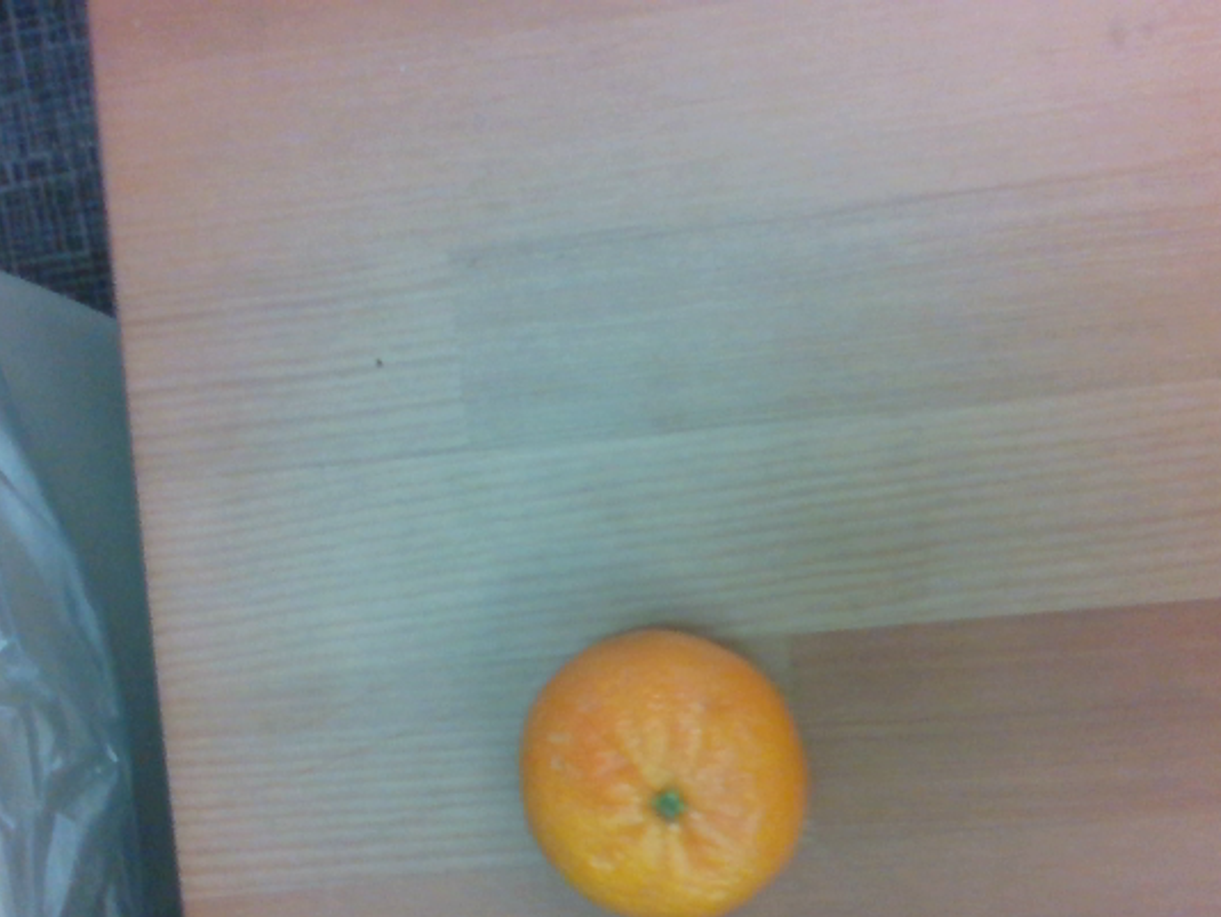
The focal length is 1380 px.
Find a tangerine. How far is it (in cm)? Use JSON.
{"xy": [661, 760], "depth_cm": 24.3}
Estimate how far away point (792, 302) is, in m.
0.280
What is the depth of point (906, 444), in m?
0.279
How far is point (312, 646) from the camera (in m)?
0.283
